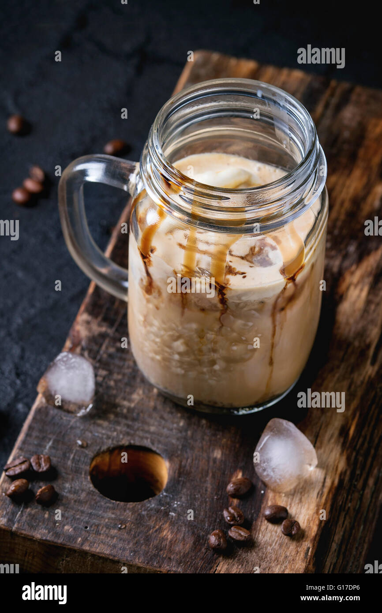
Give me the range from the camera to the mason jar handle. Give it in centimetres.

48.5

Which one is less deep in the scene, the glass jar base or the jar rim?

jar rim

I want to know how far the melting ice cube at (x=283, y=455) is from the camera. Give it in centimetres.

47.2

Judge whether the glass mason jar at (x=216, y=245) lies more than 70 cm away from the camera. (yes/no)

no

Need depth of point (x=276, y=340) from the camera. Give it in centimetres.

45.5

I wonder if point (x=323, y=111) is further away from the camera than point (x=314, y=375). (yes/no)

yes

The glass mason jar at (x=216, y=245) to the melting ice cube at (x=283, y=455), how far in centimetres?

10.3

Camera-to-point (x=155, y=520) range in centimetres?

46.3

